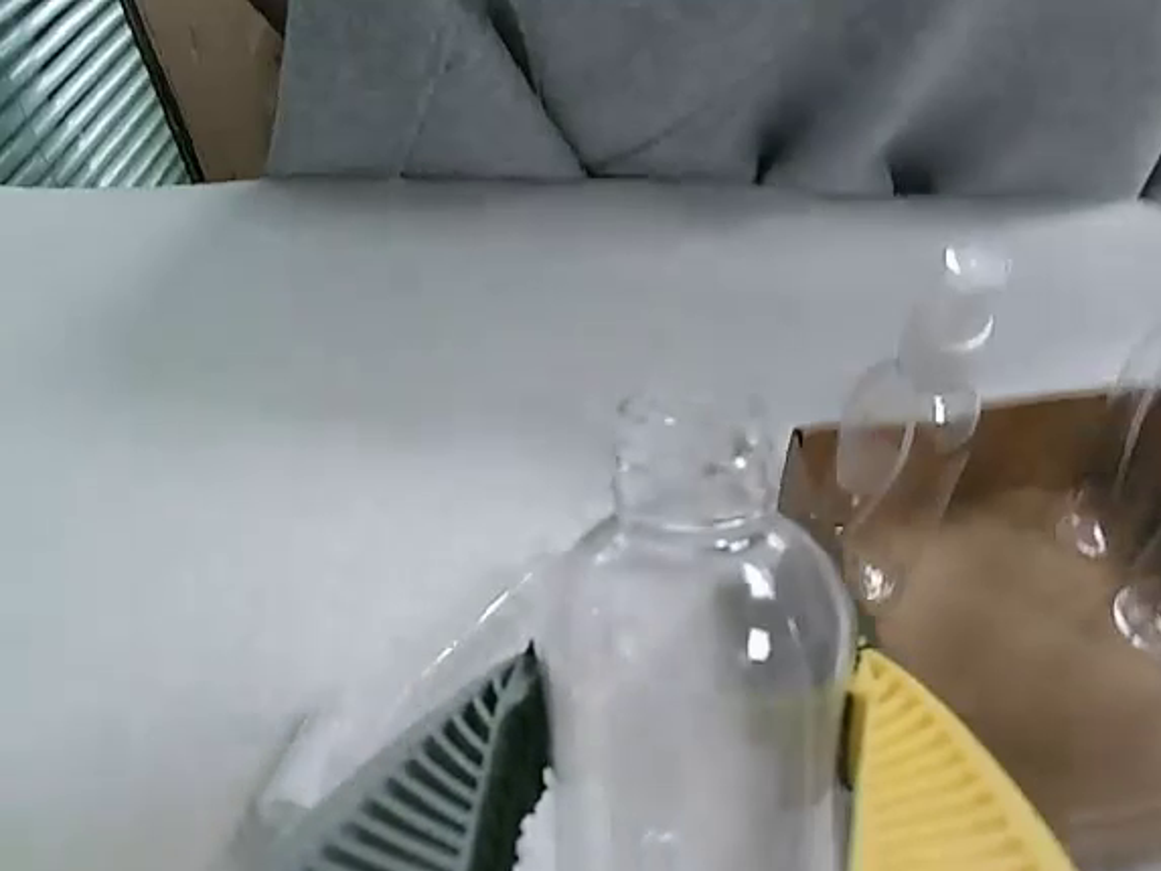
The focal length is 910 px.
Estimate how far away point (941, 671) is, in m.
0.321
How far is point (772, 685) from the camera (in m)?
0.119
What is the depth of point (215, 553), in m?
0.345
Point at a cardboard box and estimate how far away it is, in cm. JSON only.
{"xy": [1149, 758], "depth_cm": 30.3}
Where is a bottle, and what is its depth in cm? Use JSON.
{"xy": [912, 414], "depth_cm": 27.4}
